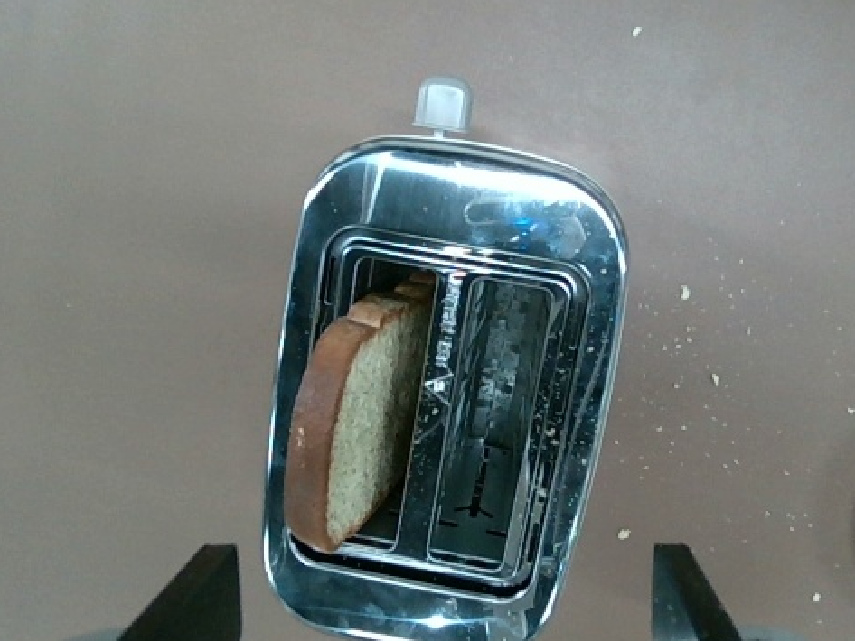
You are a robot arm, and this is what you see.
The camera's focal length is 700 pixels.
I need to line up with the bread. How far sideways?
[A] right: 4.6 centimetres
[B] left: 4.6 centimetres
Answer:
B
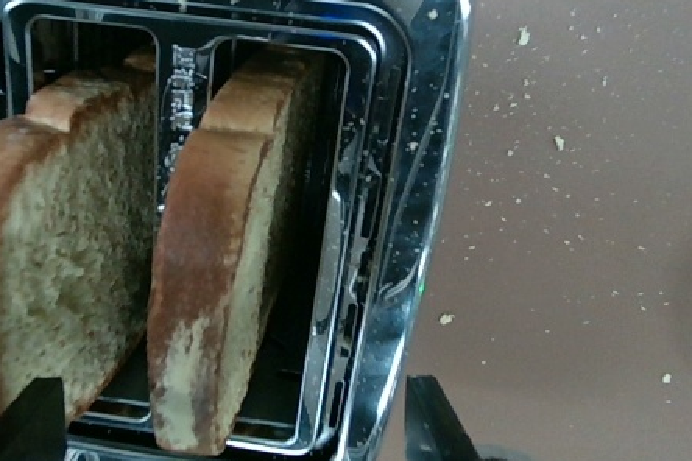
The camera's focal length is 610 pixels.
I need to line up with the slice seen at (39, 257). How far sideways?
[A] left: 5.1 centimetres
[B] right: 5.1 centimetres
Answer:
A
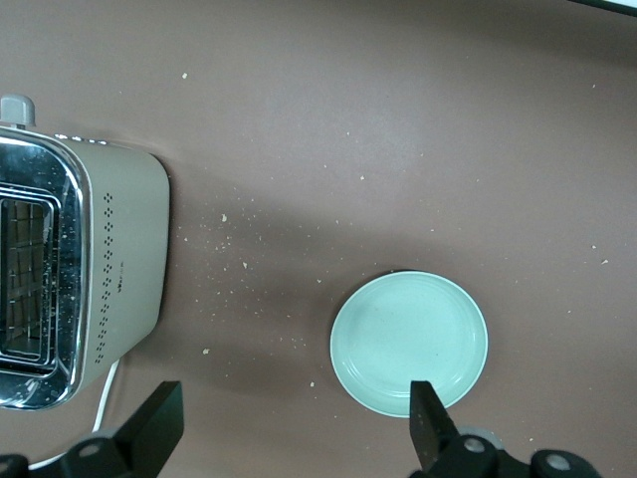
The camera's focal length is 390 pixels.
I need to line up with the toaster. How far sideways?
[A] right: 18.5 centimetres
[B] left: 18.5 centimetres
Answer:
B
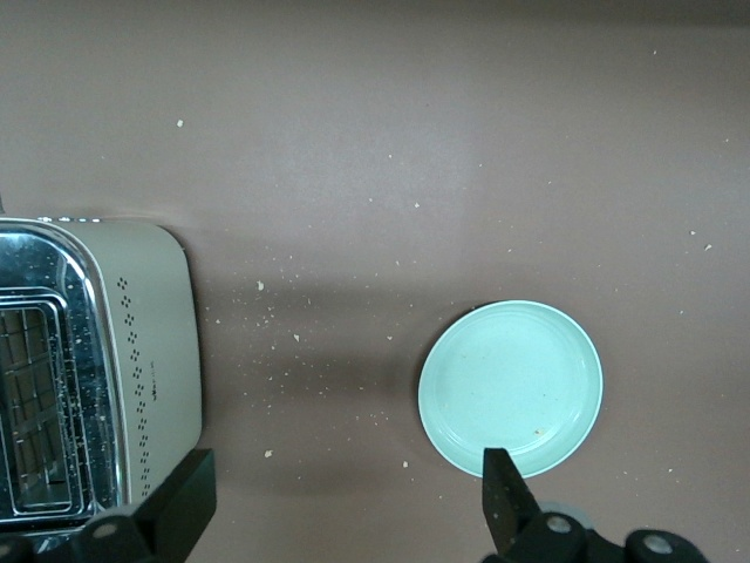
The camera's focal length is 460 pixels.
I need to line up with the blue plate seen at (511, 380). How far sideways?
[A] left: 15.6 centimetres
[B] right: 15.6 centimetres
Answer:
B
